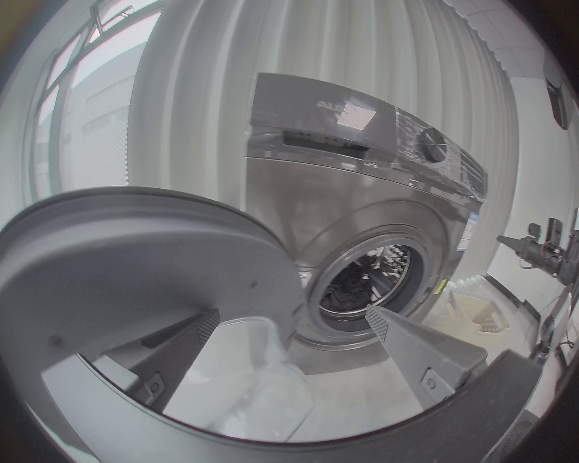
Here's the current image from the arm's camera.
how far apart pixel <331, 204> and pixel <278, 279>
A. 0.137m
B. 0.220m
A
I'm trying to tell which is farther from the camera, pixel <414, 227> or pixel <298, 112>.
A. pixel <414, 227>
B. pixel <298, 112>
A
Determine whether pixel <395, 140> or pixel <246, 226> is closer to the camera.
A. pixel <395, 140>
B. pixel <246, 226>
B
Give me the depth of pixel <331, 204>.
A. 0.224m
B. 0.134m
A
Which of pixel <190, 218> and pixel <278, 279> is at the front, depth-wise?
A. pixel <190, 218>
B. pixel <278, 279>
A
